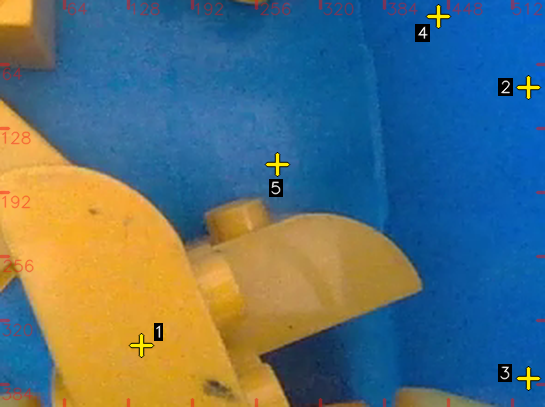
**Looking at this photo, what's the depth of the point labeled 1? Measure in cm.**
about 8 centimeters

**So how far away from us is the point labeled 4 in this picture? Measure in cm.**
about 12 centimeters

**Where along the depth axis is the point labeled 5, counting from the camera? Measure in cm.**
about 15 centimeters

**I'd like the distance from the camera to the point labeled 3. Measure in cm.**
about 11 centimeters

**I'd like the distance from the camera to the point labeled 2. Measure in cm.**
about 10 centimeters

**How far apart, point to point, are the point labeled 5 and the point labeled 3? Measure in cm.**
about 6 centimeters

